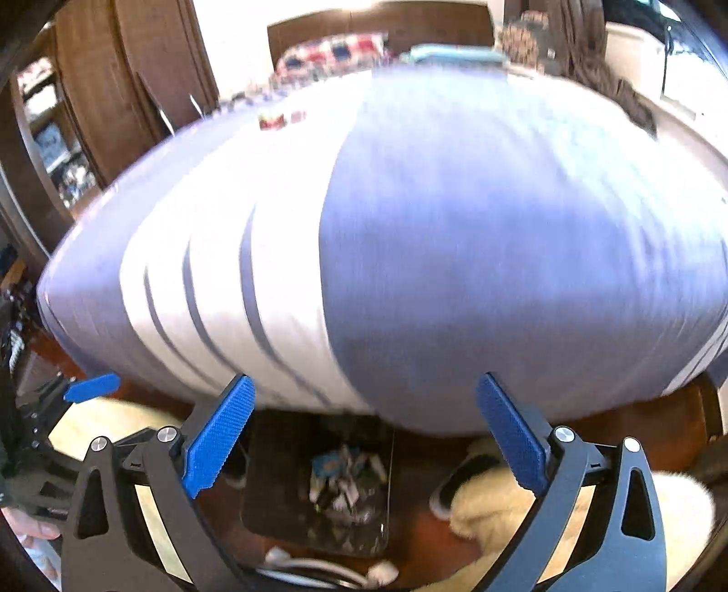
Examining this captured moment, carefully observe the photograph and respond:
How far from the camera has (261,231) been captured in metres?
0.157

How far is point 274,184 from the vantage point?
0.600 ft

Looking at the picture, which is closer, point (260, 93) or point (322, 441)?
point (322, 441)

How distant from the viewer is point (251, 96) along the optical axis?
1.024m

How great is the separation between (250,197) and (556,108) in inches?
20.66

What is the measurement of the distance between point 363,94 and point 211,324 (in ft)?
1.513

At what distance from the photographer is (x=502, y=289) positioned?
13.1 cm

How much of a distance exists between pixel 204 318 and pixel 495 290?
0.181 metres

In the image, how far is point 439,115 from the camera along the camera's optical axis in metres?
0.240

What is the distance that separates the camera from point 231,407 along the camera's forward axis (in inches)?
3.55

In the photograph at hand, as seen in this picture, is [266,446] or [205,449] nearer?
[205,449]

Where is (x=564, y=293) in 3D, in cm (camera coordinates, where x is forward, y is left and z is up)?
(12.2, -10.8, 0.3)

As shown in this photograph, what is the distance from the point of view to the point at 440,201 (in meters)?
0.142

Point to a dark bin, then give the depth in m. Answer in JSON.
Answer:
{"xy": [278, 456], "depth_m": 0.500}

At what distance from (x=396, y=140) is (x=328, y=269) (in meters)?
0.129

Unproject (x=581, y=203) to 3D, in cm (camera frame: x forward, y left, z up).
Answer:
(12.7, -13.5, 5.9)

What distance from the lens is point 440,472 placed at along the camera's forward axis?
439mm

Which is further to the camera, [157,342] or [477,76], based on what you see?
[477,76]

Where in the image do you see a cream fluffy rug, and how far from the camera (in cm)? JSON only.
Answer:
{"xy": [501, 510], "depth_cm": 24.1}

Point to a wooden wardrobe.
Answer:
(114,91)
